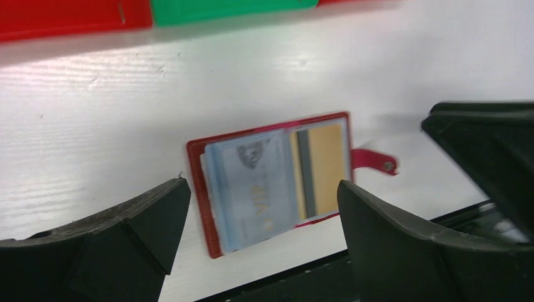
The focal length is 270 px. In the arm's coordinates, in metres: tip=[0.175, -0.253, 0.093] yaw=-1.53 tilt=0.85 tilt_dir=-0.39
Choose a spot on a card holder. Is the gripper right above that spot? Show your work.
Card holder: at (269, 170)
Where the gripper would land: (224, 162)
Gap right in the image ≈ 0.040 m
Gap up in the image ≈ -0.009 m
Image right, in the arm's axes = (cos(yaw), sin(yaw)) = (cos(-1.53), sin(-1.53)) = (0.041, -0.999)
Image up, in the arm's axes = (-sin(yaw), cos(yaw)) = (0.999, 0.041)
Move = gap right · image right + gap up · image up = 0.040 · (0.041, -0.999) + (-0.009) · (0.999, 0.041) = (-0.007, -0.040) m
Target = tip + move = (0.175, -0.253) + (-0.007, -0.040) = (0.168, -0.293) m
Length of the move = √((-0.007)² + (-0.040)²) = 0.041 m
Lined up (within 0.02 m)? 0.041 ≥ 0.02, so no
